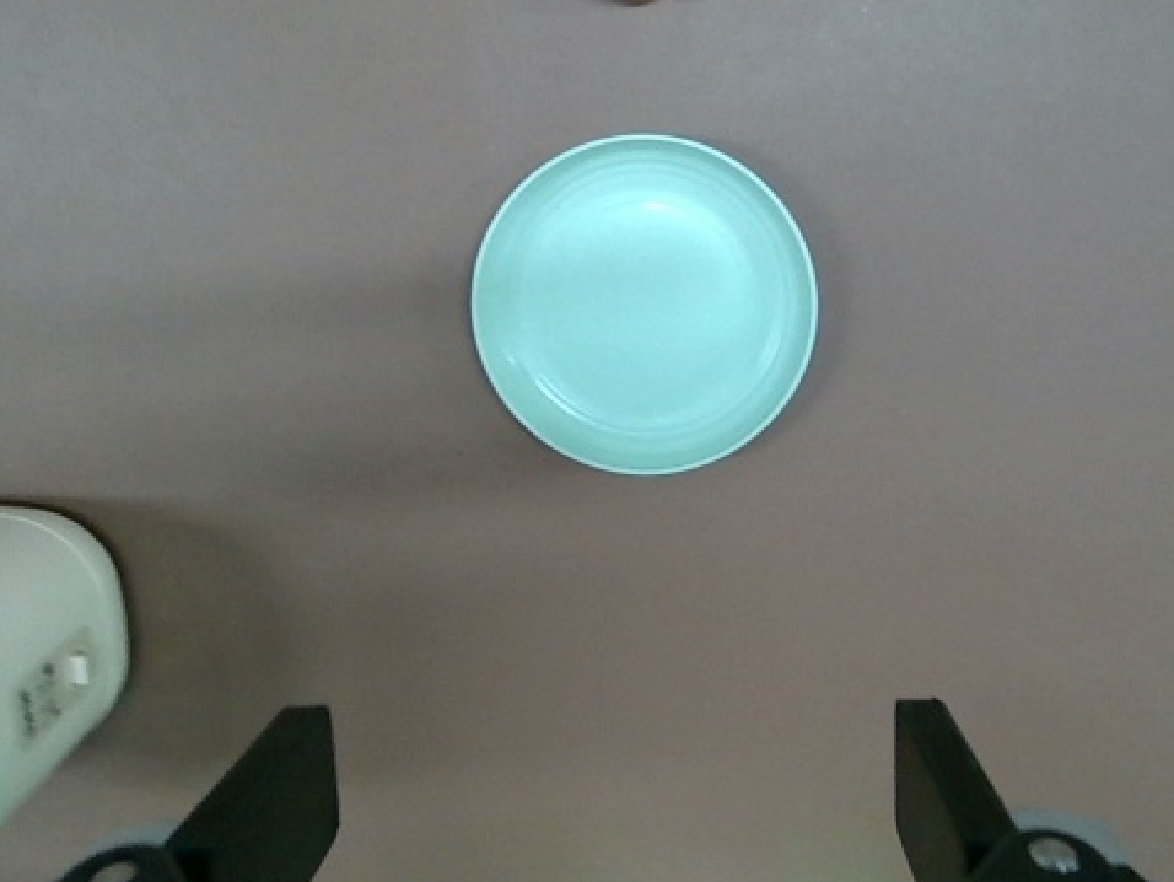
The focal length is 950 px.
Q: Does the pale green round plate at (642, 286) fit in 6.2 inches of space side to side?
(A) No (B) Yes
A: A
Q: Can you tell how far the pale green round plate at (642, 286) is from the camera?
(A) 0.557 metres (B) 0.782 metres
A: A
